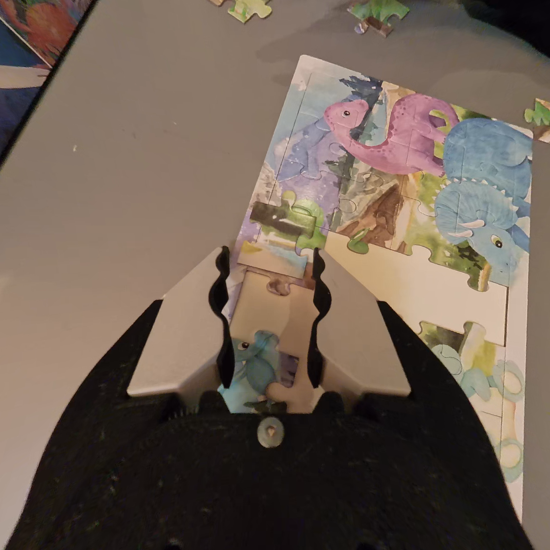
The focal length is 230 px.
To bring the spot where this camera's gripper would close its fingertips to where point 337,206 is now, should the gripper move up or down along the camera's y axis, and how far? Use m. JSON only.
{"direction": "up", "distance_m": 0.037}

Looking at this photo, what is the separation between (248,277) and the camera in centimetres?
15.5

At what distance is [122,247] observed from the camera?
15.1 cm

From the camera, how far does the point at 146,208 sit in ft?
0.518

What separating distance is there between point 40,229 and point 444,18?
0.392 meters

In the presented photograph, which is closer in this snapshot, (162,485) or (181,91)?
(162,485)

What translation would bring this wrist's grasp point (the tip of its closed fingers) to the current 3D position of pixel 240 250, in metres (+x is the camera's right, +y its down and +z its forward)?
(-0.024, -0.002, 0.005)

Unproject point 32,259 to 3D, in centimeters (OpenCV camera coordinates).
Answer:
(-15.1, -1.0, 14.4)

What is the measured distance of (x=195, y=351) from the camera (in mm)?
72

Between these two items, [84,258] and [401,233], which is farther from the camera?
[401,233]

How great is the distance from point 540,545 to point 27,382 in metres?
0.315

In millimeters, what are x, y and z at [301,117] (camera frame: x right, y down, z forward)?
(21, -126, 185)

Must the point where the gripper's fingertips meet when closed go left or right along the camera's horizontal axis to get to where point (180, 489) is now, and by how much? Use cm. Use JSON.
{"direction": "left", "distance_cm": 1.7}

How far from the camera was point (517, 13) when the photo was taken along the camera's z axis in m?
0.215

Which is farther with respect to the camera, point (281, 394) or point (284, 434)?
point (281, 394)

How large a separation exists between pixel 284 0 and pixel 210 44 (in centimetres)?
8.7

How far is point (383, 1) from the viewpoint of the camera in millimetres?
221

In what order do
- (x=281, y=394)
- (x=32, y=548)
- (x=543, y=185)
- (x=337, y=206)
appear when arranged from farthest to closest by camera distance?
(x=543, y=185)
(x=337, y=206)
(x=281, y=394)
(x=32, y=548)

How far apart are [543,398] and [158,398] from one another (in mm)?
240

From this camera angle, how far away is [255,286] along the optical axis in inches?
6.07

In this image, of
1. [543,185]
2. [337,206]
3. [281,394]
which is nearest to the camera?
[281,394]

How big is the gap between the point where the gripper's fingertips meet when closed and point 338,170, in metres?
0.087

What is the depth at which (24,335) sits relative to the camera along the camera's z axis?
135mm

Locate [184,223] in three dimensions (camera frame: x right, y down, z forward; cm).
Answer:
(-6.2, -3.5, 15.8)

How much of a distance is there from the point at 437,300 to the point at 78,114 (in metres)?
0.291

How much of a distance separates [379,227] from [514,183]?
13.0 centimetres

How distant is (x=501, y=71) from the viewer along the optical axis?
0.218m
